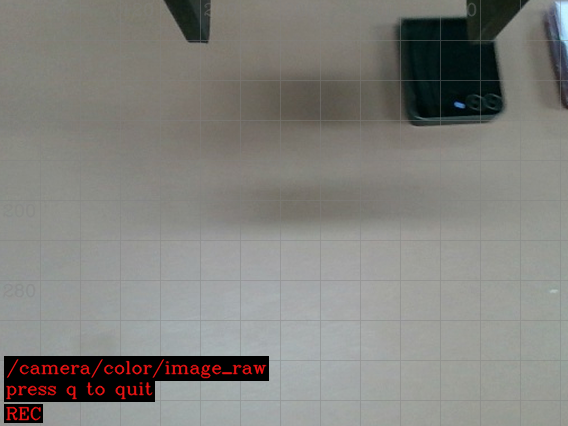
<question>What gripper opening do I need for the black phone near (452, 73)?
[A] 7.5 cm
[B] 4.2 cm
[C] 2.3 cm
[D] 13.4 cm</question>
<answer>A</answer>
